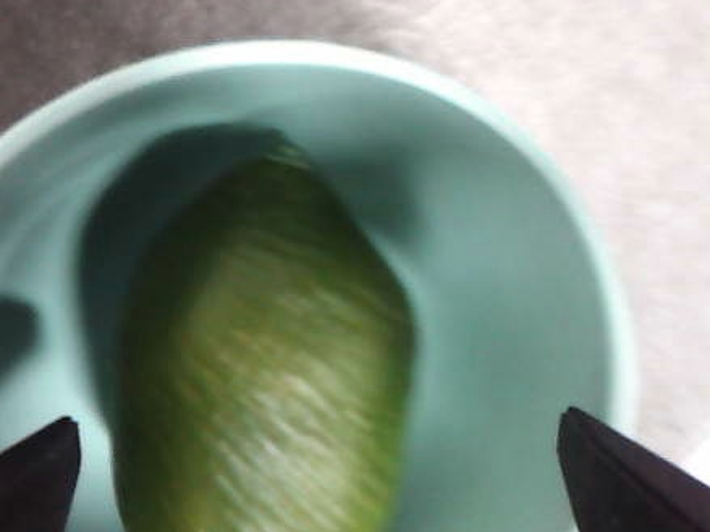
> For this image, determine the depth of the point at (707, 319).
About 20.6 centimeters
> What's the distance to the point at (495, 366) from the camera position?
About 14.5 centimeters
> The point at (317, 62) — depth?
About 10.5 centimeters
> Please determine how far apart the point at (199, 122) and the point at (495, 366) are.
About 7.3 centimeters
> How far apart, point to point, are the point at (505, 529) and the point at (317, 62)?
About 9.3 centimeters
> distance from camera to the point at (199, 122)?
About 13.4 centimeters
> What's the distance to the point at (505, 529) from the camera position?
About 14.0 centimeters
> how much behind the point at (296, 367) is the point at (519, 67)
About 5.8 centimeters
